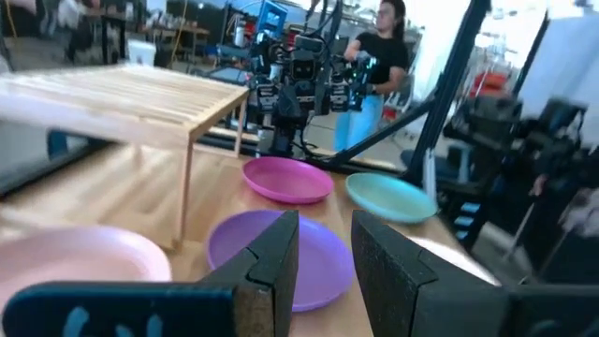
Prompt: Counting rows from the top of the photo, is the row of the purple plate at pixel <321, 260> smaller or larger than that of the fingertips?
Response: Larger

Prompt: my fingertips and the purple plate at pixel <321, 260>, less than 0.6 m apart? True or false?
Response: True

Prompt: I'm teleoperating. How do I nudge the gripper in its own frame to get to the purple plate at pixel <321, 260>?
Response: 0.018 m right, 0.218 m down, 0.275 m forward

